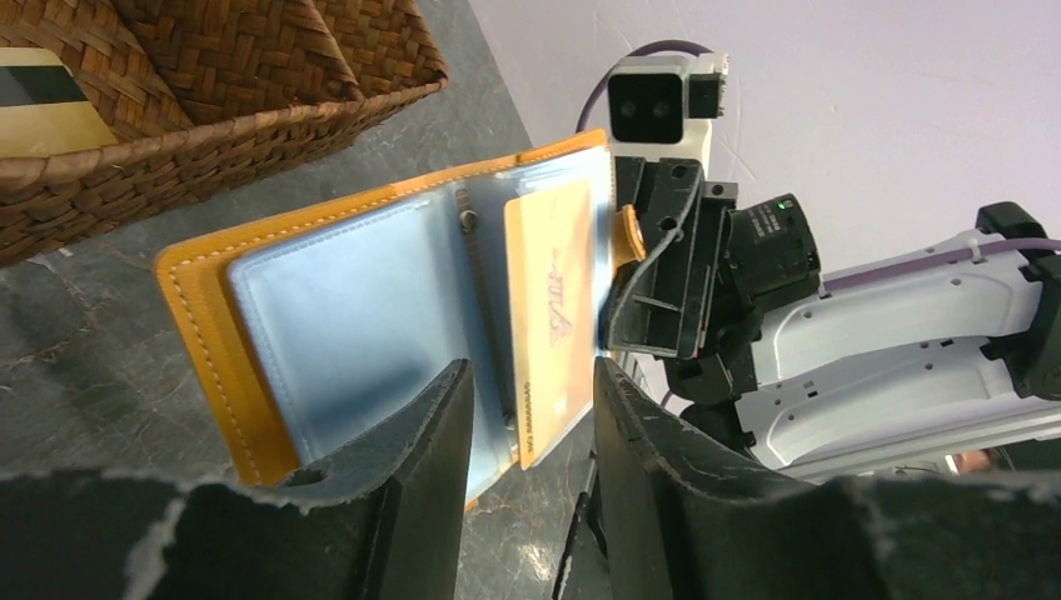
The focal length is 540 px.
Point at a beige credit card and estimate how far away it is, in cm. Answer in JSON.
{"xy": [547, 215], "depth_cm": 16.4}
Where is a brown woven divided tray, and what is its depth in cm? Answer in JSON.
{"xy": [237, 86], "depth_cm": 22.1}
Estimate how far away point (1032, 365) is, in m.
0.373
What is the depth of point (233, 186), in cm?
22.7
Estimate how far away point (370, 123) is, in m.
0.272
